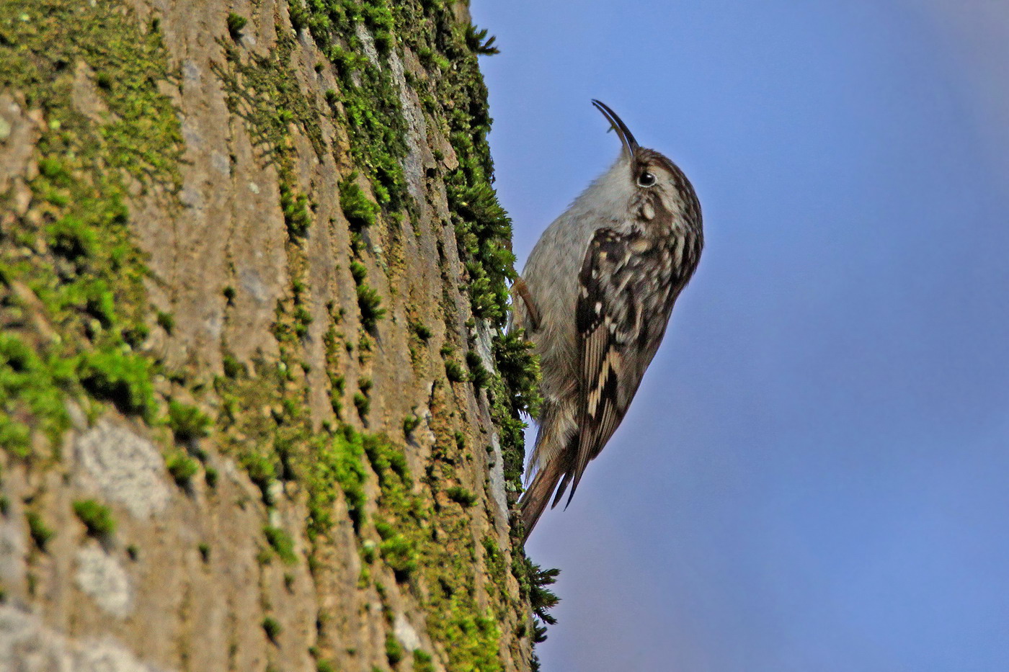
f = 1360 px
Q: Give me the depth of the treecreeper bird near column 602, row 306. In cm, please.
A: 36.9 centimeters
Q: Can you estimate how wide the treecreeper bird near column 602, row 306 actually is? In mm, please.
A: 42 millimeters
